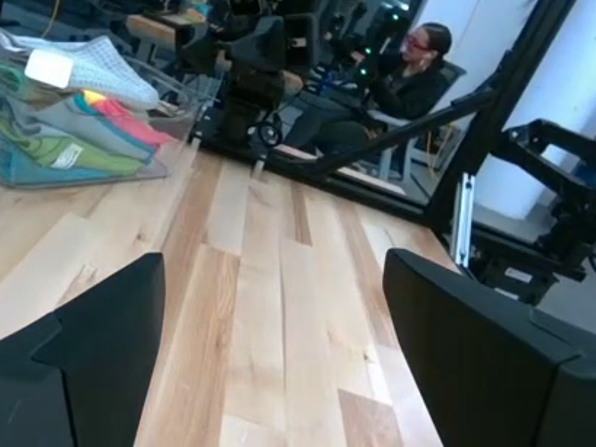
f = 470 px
From the hand's current position, the white tag at <48, 67> is to the left.
Along the gripper's pointing direction, the white tag at <48, 67> lies ahead of the fingertips by 32.5 centimetres.
